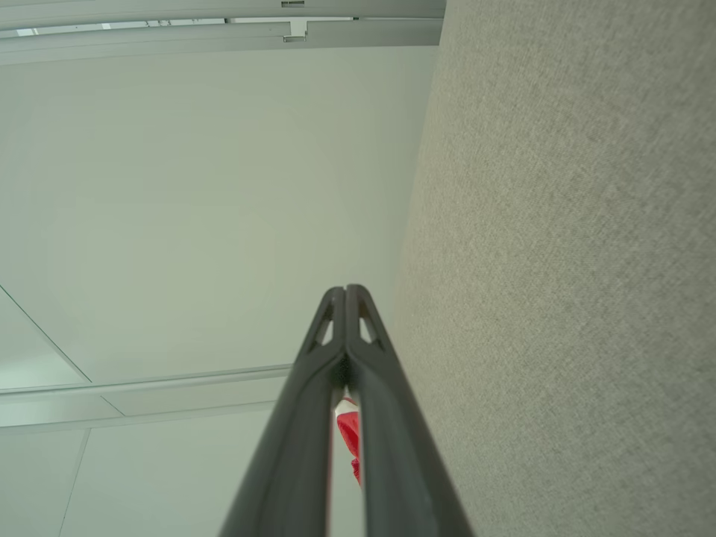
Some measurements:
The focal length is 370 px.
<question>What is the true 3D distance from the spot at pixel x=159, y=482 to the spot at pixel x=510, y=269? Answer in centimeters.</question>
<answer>They're about 119 centimeters apart.</answer>
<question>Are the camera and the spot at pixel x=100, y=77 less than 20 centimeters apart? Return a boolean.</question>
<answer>False</answer>
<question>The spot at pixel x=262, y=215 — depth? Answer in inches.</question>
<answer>The camera is 32 inches from the spot at pixel x=262, y=215.</answer>
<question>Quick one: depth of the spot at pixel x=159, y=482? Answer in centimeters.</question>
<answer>About 100 centimeters.</answer>
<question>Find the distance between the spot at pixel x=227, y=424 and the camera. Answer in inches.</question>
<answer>Somewhere near 45 inches.</answer>
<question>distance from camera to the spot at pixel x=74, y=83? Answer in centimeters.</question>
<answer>Its depth is about 58 centimeters.</answer>
